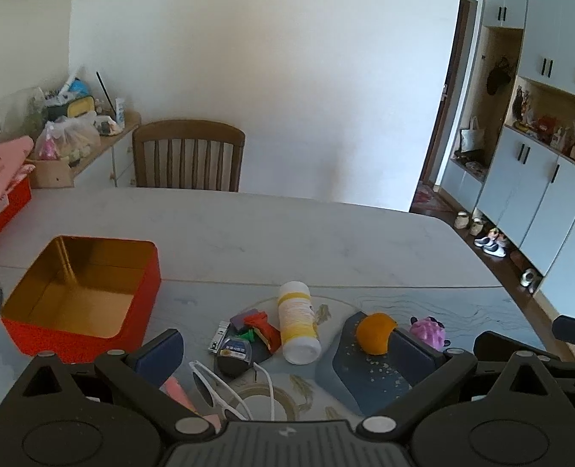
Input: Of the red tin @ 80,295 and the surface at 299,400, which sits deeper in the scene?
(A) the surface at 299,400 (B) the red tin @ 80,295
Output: (B) the red tin @ 80,295
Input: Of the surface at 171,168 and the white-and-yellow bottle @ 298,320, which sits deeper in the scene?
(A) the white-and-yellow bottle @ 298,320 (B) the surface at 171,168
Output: (B) the surface at 171,168
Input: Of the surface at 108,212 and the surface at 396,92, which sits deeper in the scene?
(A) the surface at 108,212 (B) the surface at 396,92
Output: (B) the surface at 396,92
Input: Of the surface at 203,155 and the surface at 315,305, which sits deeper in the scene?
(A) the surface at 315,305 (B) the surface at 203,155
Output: (B) the surface at 203,155
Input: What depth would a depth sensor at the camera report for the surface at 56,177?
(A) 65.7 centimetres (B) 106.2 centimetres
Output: (A) 65.7 centimetres
